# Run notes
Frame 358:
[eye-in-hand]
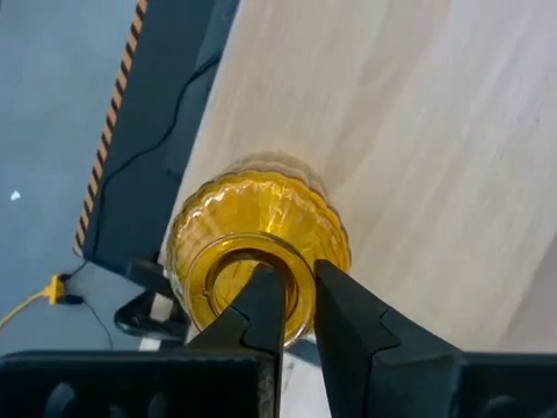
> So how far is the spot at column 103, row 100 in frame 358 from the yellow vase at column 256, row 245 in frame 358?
about 1.392 m
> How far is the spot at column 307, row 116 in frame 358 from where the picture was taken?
about 0.202 m
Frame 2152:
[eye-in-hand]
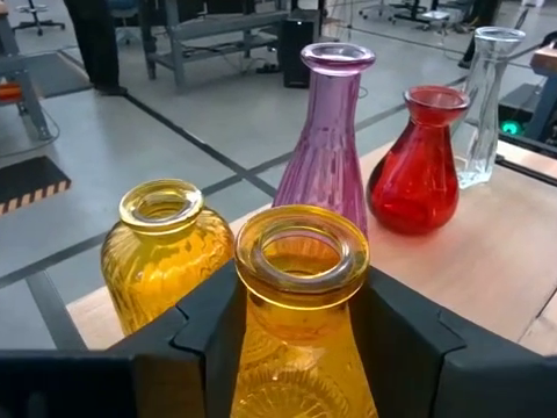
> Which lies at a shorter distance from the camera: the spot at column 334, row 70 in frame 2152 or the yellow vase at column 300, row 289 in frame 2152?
the yellow vase at column 300, row 289 in frame 2152
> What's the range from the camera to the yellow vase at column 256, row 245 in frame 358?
about 0.110 m
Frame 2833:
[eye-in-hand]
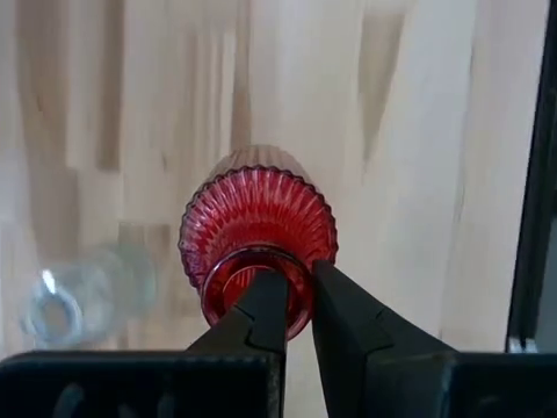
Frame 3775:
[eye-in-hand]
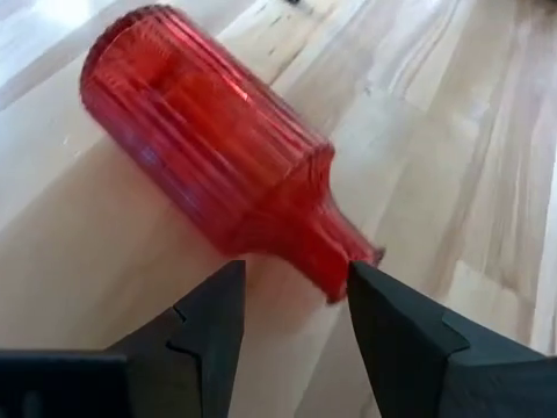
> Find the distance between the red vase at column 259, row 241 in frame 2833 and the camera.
about 0.110 m
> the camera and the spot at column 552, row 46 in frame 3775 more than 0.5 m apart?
nope
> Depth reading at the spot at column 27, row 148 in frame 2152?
about 2.343 m
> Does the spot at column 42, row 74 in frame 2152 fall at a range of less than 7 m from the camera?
yep
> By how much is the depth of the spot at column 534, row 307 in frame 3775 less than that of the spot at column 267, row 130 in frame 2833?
0.103 m
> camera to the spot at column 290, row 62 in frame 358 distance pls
about 0.201 m
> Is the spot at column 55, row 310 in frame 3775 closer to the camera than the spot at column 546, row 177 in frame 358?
yep
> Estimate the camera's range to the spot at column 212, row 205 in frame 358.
about 0.123 m
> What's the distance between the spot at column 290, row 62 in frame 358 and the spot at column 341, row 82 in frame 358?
about 0.029 m
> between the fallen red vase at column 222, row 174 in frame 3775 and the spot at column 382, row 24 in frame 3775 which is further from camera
the spot at column 382, row 24 in frame 3775
